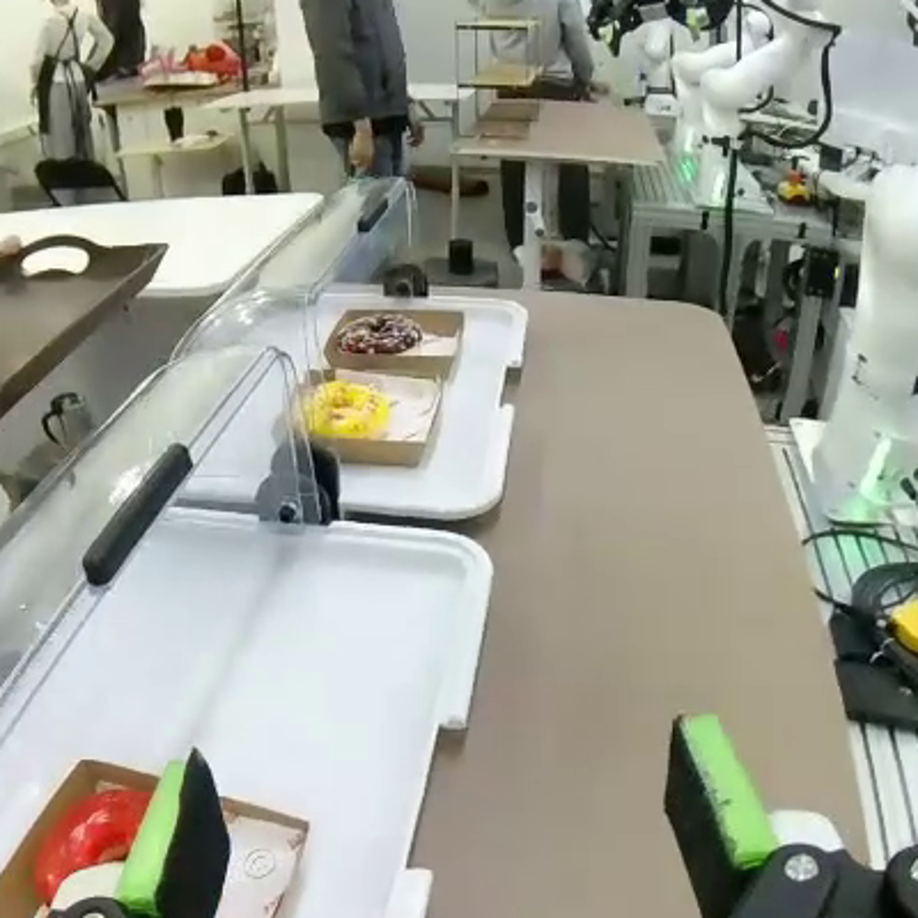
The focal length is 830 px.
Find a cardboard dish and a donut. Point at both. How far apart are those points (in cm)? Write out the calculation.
Cardboard dish: at (432, 359), depth ~ 84.6 cm
Donut: at (386, 331), depth ~ 89.0 cm
Difference across the image ~ 6.0 cm
Depth difference = 89.0 - 84.6 = 4.4 cm
Straight-line distance = sqrt(difference across the image**2 + depth difference**2) = sqrt(6.0**2 + 4.4**2) = 7.4 cm
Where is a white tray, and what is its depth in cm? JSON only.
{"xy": [315, 719], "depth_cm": 50.0}
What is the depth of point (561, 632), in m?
0.56
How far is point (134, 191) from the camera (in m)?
4.01
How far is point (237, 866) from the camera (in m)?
0.41
